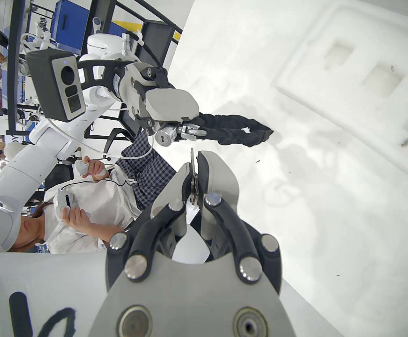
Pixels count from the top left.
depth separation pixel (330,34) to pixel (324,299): 5 cm
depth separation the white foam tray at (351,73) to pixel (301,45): 4 cm
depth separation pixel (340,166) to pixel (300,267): 5 cm
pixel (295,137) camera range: 35 cm
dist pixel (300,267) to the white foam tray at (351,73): 43 cm
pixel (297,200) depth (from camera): 35 cm
